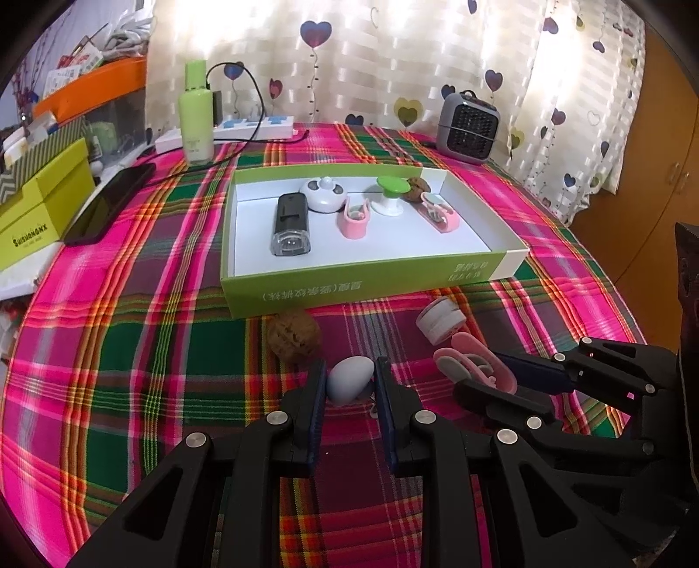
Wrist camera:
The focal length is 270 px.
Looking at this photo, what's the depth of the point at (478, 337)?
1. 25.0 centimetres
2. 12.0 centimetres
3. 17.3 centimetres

3

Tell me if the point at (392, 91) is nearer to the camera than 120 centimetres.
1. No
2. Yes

2

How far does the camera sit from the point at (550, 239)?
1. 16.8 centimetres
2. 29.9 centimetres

2

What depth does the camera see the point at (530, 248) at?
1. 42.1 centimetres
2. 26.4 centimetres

2

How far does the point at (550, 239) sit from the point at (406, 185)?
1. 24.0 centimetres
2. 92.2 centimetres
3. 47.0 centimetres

1

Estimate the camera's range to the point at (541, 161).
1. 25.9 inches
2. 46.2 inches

1

